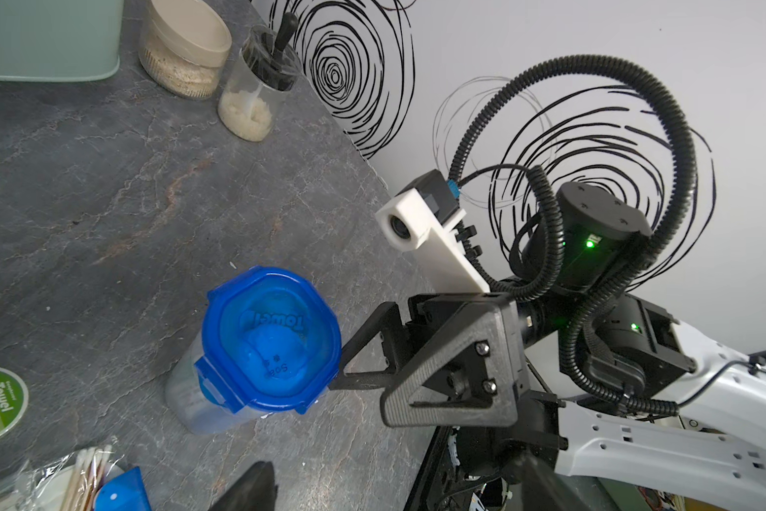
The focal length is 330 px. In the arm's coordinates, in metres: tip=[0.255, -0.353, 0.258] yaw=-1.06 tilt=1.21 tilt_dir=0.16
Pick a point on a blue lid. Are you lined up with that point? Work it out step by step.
Blue lid: pixel (268, 363)
Where the gripper would land if lowered straight down: (174, 506)
Gap right in the image ≈ -0.005 m (measured in the arm's xy plane; from this camera angle, the point appears right of the landing spot)
Gap up in the image ≈ 0.061 m
Image right, in the arm's axes = (cos(yaw), sin(yaw)) = (cos(-1.06), sin(-1.06)) = (0.489, -0.872)
Image up, in the arm's axes = (-sin(yaw), cos(yaw)) = (0.872, 0.489)
Move = gap right × image right + gap up × image up = -0.005 × (0.489, -0.872) + 0.061 × (0.872, 0.489) = (0.051, 0.034) m
Target = tip + move = (0.255, -0.353) + (0.051, 0.034) = (0.306, -0.319) m
Length of the move = √(0.051² + 0.034²) = 0.061 m
Lined up (within 0.02 m)? 0.061 ≥ 0.02, so no
